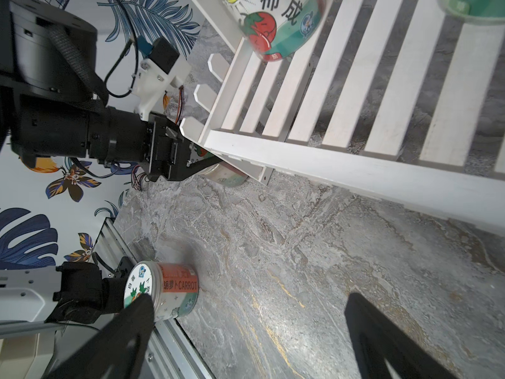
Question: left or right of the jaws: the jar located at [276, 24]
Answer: Right

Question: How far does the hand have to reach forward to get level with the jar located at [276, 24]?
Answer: ~16.8 cm

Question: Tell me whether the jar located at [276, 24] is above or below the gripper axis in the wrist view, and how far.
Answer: Up 12.3 cm

